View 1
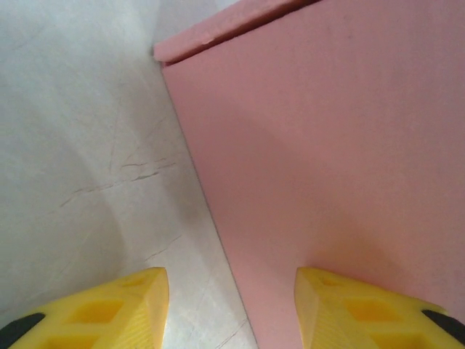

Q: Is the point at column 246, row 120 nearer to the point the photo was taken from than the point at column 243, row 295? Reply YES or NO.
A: YES
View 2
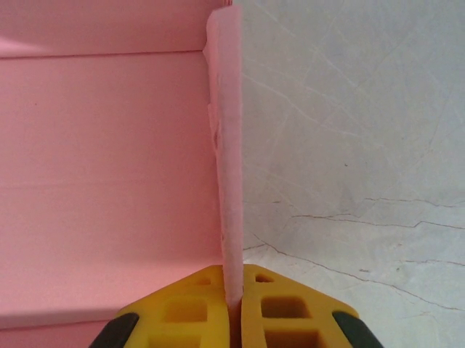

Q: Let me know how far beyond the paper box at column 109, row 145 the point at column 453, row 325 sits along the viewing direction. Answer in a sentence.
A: The depth of the point at column 453, row 325 exceeds that of the paper box at column 109, row 145 by 4 cm.
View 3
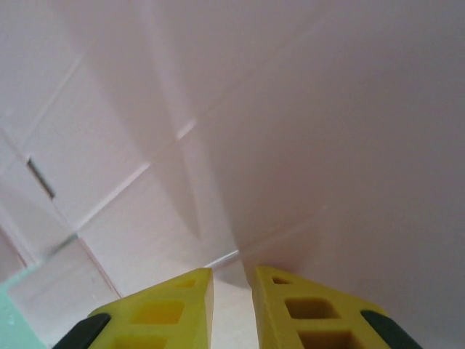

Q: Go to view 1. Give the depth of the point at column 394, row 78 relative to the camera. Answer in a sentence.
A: The point at column 394, row 78 has a depth from the camera of 6 cm.
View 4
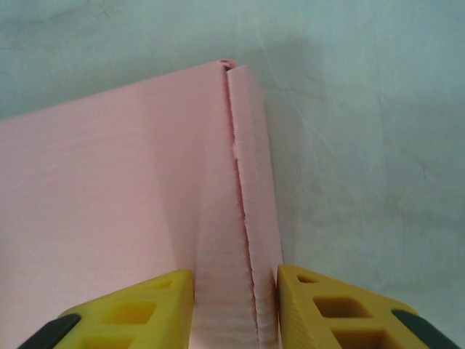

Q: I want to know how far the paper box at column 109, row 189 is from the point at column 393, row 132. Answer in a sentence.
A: As the crow flies, the paper box at column 109, row 189 to the point at column 393, row 132 is 11 cm.
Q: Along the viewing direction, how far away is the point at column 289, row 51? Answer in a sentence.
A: From the viewpoint of this photo, the point at column 289, row 51 is 12 cm away.
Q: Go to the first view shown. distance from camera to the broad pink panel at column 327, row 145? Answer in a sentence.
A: From the lens, the broad pink panel at column 327, row 145 is about 7 cm away.
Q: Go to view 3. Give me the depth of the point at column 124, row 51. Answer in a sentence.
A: Along the camera's viewing axis, the point at column 124, row 51 is 9 cm out.
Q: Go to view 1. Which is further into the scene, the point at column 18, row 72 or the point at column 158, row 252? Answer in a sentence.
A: Out of the point at column 18, row 72 and the point at column 158, row 252, the one further from the camera is the point at column 158, row 252.
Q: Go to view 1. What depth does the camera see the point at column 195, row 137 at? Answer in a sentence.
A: The z-distance from the camera to the point at column 195, row 137 is 10 cm.
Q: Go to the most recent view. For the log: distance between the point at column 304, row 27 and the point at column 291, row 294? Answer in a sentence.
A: A string stretched from the point at column 304, row 27 to the point at column 291, row 294 would measure 11 cm.
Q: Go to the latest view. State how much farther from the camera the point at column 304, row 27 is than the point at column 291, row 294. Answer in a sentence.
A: The camera's distance to the point at column 304, row 27 is greater than its distance to the point at column 291, row 294 by 5 cm.
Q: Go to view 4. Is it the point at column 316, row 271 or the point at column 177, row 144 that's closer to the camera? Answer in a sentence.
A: Between the point at column 316, row 271 and the point at column 177, row 144, the one that comes first in depth is the point at column 177, row 144.
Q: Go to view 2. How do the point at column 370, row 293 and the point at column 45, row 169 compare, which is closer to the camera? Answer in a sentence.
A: The point at column 370, row 293 and the point at column 45, row 169 differ in depth, and the closer of them is the point at column 45, row 169.
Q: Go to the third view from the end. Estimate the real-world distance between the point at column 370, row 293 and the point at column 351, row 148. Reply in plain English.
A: Straight-line distance, the point at column 370, row 293 to the point at column 351, row 148: 6 cm.
